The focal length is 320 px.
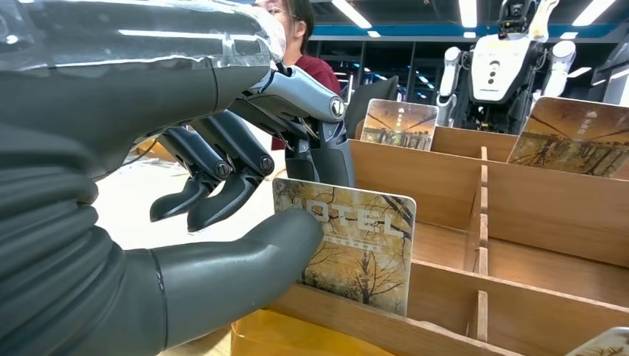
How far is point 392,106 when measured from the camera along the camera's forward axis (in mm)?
235

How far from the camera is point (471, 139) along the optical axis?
8.59 inches
